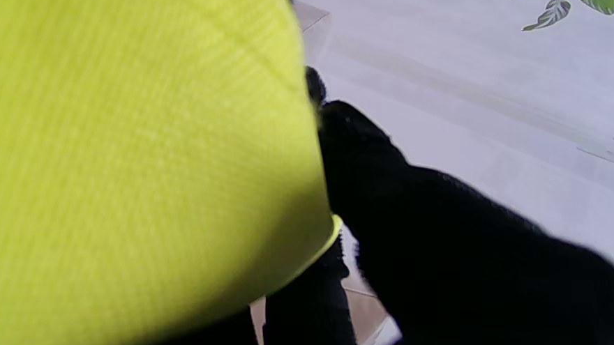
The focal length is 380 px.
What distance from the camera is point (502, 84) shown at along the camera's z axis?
0.606 m

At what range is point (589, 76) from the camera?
2.031 feet

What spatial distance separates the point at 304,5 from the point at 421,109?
0.902ft

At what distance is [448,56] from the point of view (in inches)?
24.65

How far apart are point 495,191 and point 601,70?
0.916 ft

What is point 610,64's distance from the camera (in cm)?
63.2

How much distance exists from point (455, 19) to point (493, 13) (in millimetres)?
64

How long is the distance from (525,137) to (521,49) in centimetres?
16.4

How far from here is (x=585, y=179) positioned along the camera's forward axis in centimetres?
54.2

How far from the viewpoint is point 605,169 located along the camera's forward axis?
0.549m

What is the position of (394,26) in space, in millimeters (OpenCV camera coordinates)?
(141, -242, 650)

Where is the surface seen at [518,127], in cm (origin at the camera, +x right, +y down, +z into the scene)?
(28.4, -6.3, 57.2)

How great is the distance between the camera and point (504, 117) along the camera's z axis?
22.75 inches

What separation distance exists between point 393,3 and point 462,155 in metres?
0.302

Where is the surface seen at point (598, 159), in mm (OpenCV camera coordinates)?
(368, -18, 555)

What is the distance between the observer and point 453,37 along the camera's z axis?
645 millimetres

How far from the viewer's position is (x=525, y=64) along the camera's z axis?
624 mm

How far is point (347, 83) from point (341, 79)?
0.038ft
